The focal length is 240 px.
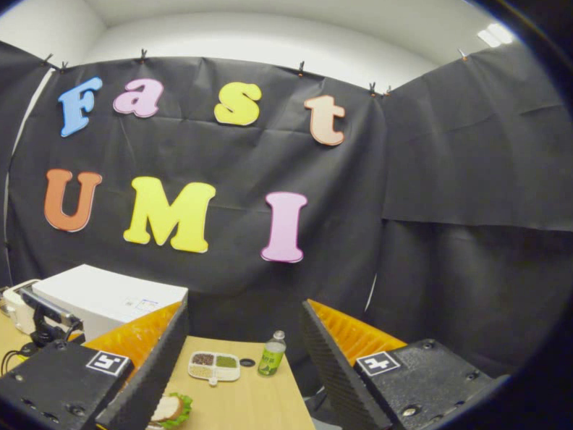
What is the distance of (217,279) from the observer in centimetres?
85.3

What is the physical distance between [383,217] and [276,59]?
1040mm

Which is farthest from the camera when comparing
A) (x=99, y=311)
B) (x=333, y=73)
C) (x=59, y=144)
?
(x=333, y=73)

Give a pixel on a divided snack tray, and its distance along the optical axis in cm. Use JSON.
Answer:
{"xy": [213, 366], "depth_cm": 55.5}

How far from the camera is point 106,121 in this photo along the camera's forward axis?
28.16 inches

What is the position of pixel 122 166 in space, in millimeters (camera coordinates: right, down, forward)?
(-669, -237, 768)

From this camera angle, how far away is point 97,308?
37.0 cm

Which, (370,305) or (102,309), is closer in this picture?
(102,309)

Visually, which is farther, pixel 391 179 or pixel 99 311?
pixel 391 179

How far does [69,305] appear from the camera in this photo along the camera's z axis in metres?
0.332

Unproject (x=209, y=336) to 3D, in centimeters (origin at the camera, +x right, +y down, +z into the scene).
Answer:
(-30.2, 59.8, 83.3)

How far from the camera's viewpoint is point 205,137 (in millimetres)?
862

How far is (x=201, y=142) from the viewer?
2.817 feet

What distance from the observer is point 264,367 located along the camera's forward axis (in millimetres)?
552

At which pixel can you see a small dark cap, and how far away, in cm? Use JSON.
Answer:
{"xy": [247, 363], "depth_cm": 61.9}

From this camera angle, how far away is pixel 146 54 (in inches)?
30.71

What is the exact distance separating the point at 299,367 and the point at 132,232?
1.078 m

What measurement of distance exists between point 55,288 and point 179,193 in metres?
0.621

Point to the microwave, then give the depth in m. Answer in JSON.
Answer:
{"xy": [101, 294], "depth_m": 0.444}

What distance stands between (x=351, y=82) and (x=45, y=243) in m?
1.813
